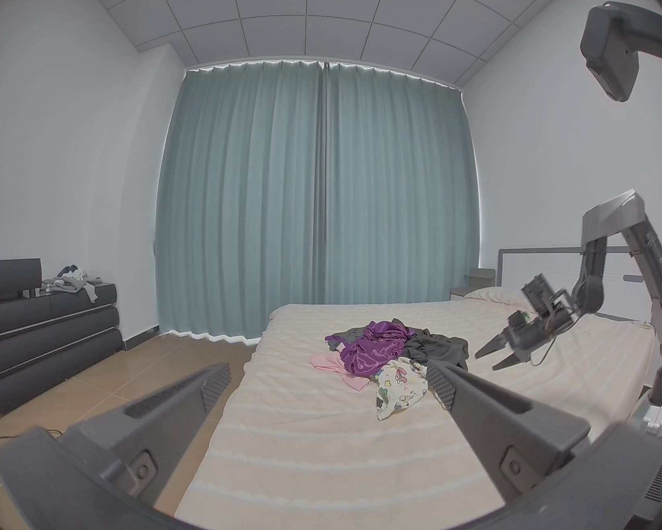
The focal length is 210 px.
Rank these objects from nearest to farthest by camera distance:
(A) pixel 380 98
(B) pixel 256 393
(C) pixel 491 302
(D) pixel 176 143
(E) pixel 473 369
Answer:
(B) pixel 256 393, (E) pixel 473 369, (C) pixel 491 302, (D) pixel 176 143, (A) pixel 380 98

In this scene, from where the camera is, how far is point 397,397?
455mm

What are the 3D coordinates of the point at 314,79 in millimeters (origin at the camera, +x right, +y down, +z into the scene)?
(-162, -1919, 1722)

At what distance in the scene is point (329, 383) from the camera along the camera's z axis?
0.537m

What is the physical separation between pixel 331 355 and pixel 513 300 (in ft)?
4.522

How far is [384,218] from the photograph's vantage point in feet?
6.060

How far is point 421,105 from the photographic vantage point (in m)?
1.858

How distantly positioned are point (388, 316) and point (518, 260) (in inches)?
54.60

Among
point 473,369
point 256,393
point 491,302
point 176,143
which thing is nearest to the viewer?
point 256,393

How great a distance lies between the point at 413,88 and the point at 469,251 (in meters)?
1.938

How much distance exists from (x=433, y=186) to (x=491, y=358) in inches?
69.76

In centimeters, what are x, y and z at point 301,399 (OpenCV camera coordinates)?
(-7.2, 33.6, 46.9)

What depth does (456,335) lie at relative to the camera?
0.850m

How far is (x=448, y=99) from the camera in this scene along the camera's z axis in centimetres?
189.4

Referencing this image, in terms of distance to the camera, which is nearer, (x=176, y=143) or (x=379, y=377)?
(x=379, y=377)

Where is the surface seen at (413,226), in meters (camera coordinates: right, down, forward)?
(0.776, -0.364, 1.886)

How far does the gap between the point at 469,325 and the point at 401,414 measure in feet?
2.675

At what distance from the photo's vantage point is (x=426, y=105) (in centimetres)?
186.4

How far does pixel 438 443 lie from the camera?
301mm

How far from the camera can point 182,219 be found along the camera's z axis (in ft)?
5.422

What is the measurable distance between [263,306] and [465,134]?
285.5 cm

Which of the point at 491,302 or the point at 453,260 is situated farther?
the point at 453,260

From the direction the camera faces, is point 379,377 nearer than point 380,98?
Yes
